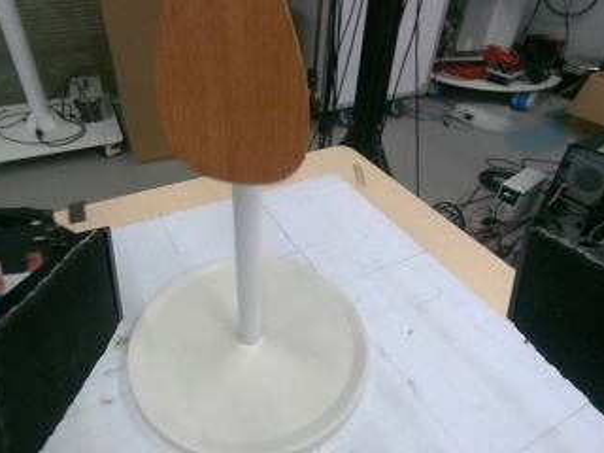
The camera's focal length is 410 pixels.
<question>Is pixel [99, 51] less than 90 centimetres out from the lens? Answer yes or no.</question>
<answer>No.</answer>
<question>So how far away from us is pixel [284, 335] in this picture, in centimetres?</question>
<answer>36.3 centimetres.</answer>
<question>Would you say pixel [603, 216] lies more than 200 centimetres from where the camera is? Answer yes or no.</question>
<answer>No.</answer>
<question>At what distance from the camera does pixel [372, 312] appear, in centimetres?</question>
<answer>40.6 centimetres.</answer>
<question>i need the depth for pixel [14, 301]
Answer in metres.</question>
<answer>0.059 metres.</answer>
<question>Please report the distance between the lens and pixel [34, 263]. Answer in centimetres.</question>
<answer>30.4 centimetres.</answer>
